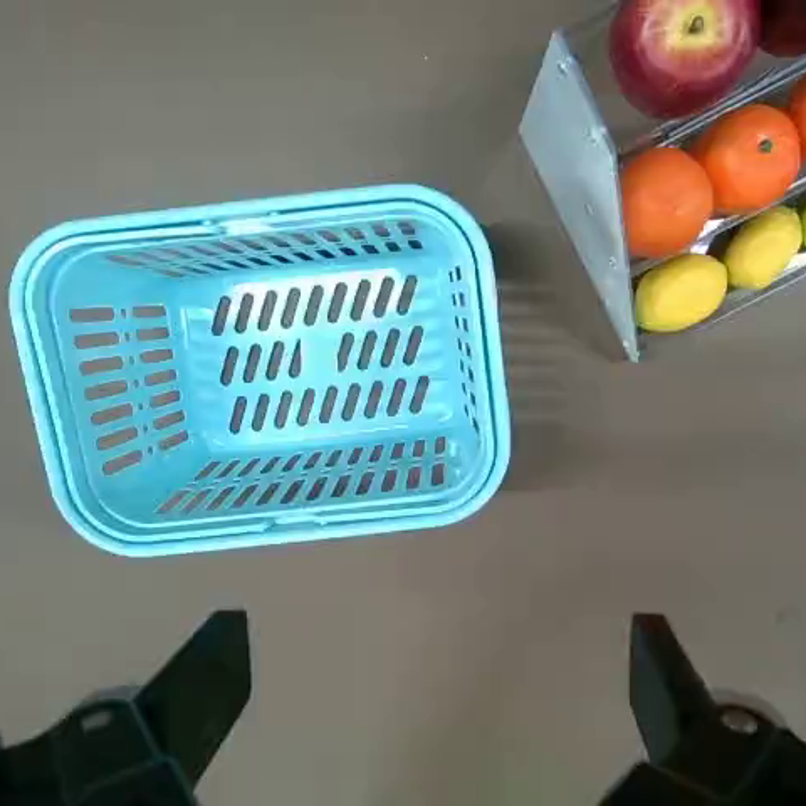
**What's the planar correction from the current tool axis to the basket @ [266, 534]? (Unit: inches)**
5.7 inches to the left, then 2.9 inches down

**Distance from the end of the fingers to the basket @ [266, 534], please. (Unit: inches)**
13.1 inches

